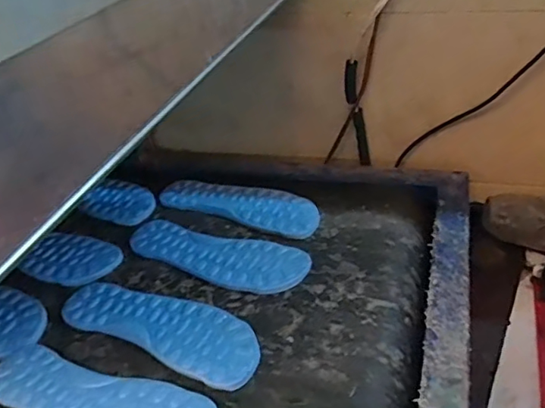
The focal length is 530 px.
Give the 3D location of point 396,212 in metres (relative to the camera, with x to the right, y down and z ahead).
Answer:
(0.173, 0.012, 0.729)

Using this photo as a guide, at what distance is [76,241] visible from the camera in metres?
0.752

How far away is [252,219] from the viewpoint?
0.742 m

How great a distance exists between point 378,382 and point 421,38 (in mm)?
438

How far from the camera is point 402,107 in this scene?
29.54 inches

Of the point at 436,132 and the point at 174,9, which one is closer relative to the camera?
the point at 174,9

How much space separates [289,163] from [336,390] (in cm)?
40.8

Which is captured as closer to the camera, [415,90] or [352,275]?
[352,275]

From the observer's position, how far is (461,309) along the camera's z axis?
0.563 meters

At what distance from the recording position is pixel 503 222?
0.728m

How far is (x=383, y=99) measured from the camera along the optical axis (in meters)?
0.752

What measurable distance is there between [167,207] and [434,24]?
18.05 inches

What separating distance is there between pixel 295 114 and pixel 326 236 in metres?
0.213

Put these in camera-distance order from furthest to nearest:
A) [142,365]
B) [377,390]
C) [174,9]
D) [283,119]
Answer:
[283,119], [142,365], [377,390], [174,9]

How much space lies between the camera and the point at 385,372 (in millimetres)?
529

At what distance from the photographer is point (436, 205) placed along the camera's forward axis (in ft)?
2.314

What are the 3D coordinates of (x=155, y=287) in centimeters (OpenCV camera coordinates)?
(-14.2, 10.2, 67.8)

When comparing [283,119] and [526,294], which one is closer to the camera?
[526,294]

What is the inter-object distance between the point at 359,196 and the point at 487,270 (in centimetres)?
22.4

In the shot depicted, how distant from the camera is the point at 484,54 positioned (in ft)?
2.178

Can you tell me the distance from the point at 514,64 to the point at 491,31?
2.18 inches

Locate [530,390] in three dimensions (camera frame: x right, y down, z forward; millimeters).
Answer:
(295, 214, 590)

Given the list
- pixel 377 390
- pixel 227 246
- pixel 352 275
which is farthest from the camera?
pixel 227 246
